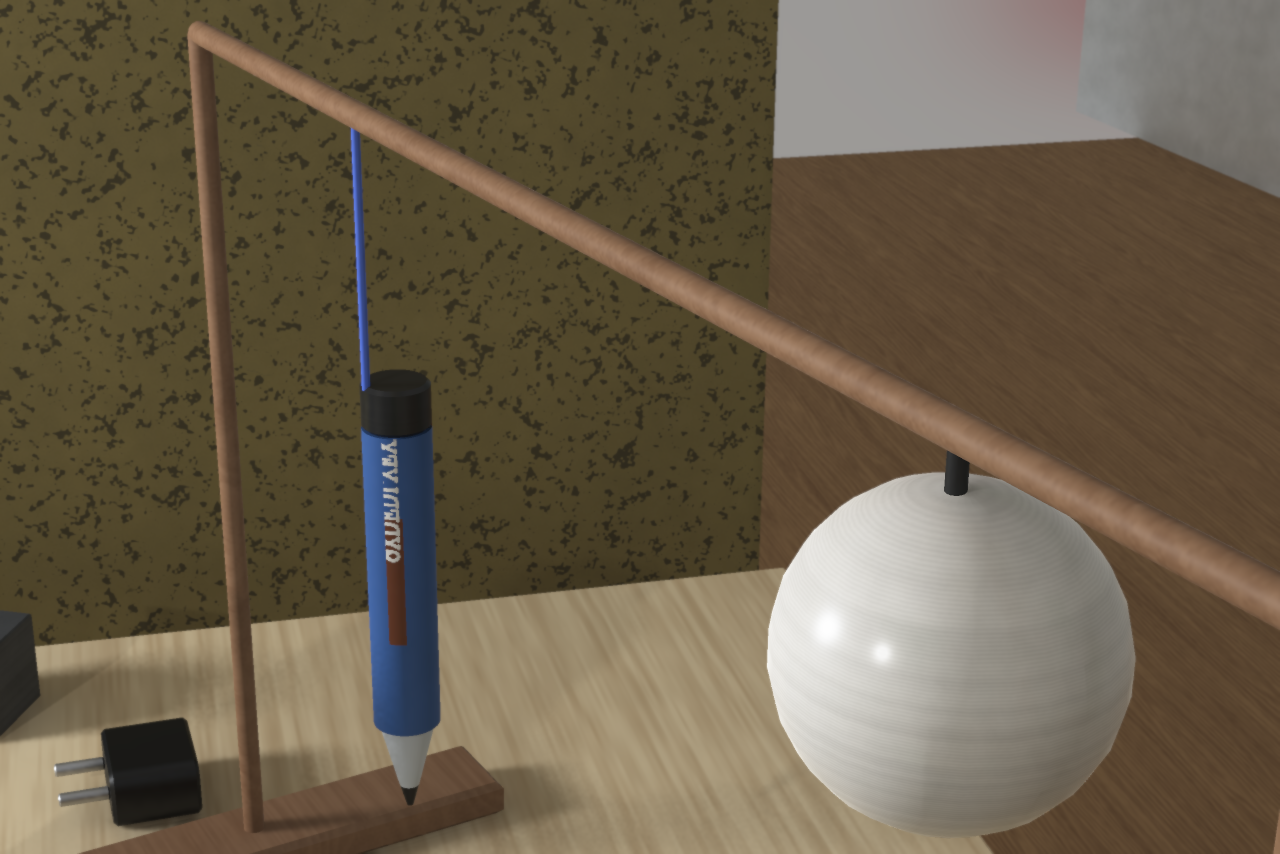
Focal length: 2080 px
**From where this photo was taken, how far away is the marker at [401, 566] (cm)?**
51.4

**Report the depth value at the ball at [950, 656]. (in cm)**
28.8

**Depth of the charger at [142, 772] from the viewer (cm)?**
66.9

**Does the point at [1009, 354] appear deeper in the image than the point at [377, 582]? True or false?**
True

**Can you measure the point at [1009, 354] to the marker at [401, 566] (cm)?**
343.2

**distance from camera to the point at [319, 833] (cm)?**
65.1

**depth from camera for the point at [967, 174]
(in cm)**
504.0

